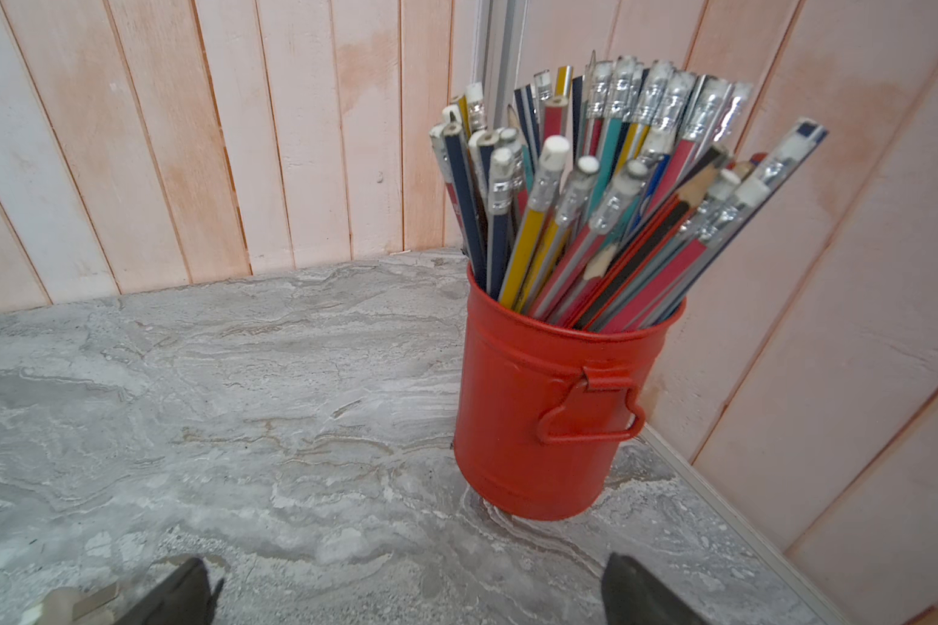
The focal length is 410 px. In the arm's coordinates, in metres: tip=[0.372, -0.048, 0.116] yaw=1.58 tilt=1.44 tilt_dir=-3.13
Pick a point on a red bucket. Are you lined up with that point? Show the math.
Red bucket: pixel (541, 418)
Going straight down, the gripper lands: below the image
Offset right in the image ≈ 0.055 m
Offset up in the image ≈ 0.081 m
Image right, in the arm's axes = (cos(yaw), sin(yaw)) = (cos(1.58), sin(1.58)) = (-0.009, 1.000)
Image up, in the arm's axes = (-sin(yaw), cos(yaw)) = (-1.000, -0.009)
Move = offset right × image right + offset up × image up = 0.055 × (-0.009, 1.000) + 0.081 × (-1.000, -0.009) = (-0.081, 0.054) m
New position = tip + move = (0.372, -0.048) + (-0.081, 0.054) = (0.291, 0.006) m
Length of the move = √((-0.081)² + 0.054²) = 0.097 m
Lined up (within 0.02 m)? 0.097 ≥ 0.02, so no
